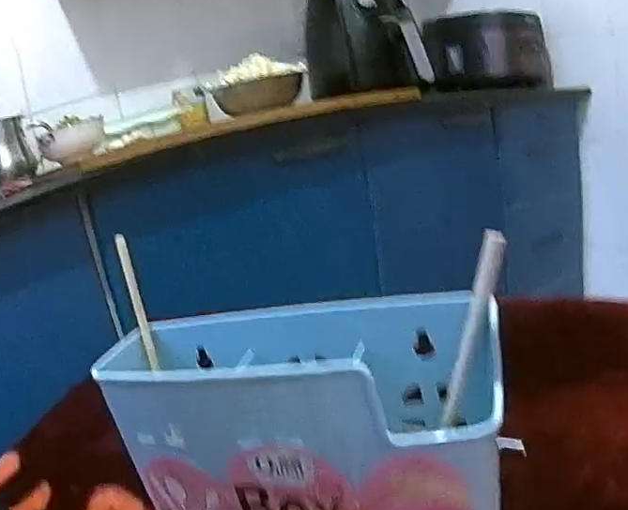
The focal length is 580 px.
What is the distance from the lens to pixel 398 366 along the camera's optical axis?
278 millimetres

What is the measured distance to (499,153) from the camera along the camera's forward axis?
120.6 centimetres

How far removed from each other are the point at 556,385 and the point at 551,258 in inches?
43.61

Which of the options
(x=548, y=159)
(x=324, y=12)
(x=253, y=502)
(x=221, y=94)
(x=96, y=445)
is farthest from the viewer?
(x=548, y=159)

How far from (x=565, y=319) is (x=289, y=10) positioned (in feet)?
4.04

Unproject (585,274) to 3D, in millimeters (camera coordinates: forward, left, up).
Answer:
(1514, -762, -22)

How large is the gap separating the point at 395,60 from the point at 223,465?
110.8 cm

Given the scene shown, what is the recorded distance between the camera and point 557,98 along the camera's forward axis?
1.30 m

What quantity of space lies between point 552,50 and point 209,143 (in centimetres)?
106.5

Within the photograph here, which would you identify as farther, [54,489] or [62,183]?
[62,183]

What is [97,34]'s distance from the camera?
116.2 cm

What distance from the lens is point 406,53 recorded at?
117.4 cm

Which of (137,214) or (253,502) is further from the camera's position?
(137,214)

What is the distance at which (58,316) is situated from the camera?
2.307 feet

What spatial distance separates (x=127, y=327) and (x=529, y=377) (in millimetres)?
562

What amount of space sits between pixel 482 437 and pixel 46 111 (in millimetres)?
1173

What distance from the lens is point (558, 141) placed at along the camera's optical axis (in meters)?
1.35

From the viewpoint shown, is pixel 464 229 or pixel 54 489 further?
pixel 464 229

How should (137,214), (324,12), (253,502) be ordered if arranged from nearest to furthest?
(253,502), (137,214), (324,12)

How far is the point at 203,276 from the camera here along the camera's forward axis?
2.717 feet

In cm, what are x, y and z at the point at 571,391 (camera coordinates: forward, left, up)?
(35.4, -17.4, -8.6)

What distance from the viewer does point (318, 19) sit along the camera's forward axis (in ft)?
4.06

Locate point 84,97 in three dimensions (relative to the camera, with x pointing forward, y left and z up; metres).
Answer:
(1.162, 0.491, 0.367)
